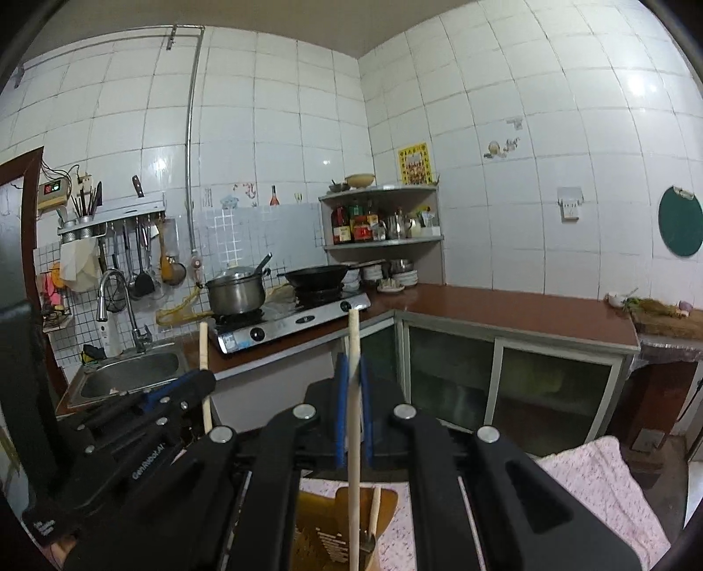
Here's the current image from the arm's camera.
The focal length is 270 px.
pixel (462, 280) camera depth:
1.59 m
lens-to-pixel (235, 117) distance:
1.22 m
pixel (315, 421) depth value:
0.08 m
